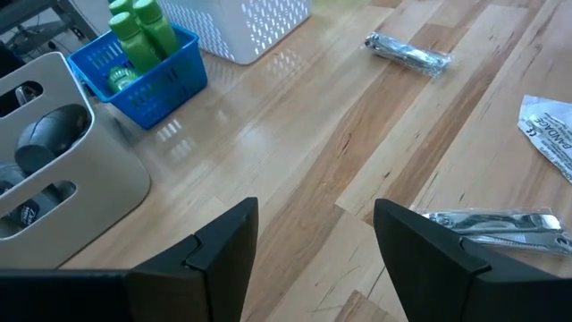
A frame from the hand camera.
Operator: Fingertips to the silvery tube seen at (497, 223): how far? I need it in mm. Just the number.
Robot: 130
